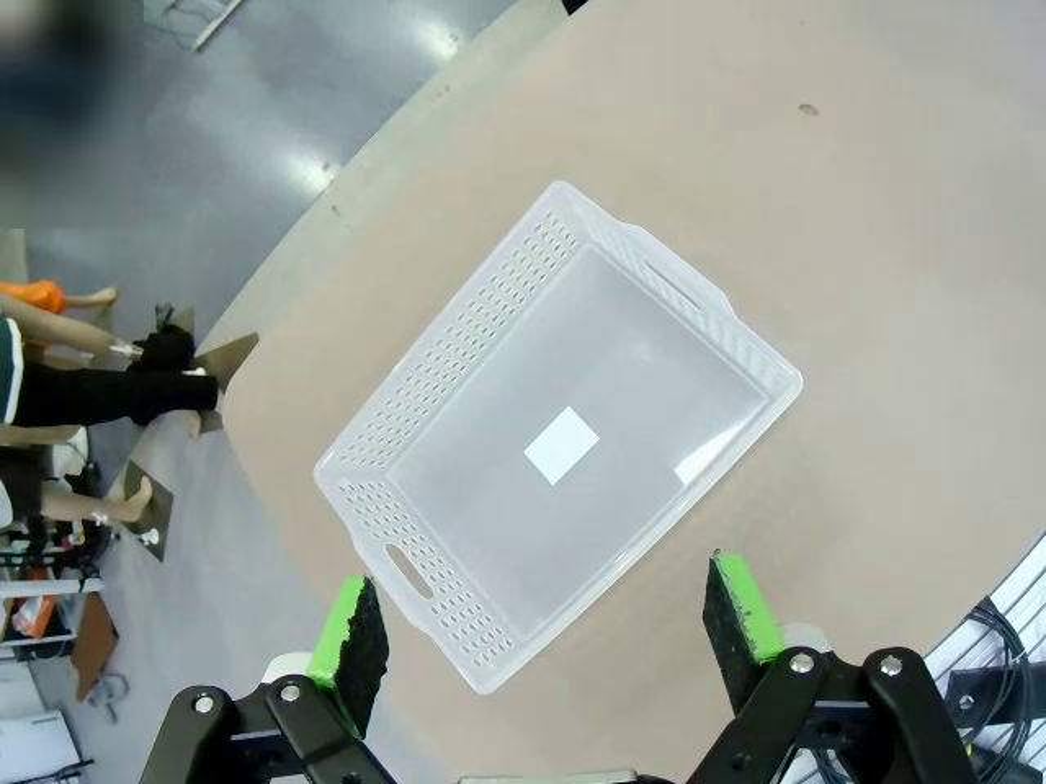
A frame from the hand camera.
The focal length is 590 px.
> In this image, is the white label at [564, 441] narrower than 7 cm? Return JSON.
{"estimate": true}
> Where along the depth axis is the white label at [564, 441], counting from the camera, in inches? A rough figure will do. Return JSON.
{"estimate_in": 17}
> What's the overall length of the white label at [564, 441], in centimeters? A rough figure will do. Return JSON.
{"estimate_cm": 5}
